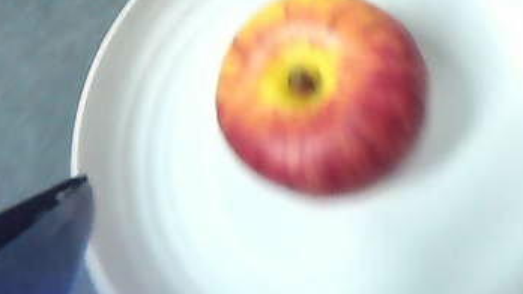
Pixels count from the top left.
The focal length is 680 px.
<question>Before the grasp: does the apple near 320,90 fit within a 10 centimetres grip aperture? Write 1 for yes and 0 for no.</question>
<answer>1</answer>
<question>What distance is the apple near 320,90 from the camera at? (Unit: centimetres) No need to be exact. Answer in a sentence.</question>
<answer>From the viewpoint of this photo, the apple near 320,90 is 20 centimetres away.</answer>
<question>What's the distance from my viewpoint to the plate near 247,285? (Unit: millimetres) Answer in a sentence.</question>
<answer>The camera is separated from the plate near 247,285 by 246 millimetres.</answer>
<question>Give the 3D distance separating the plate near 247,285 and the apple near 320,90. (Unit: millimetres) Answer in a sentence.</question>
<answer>From the plate near 247,285 to the apple near 320,90 it is 90 millimetres.</answer>
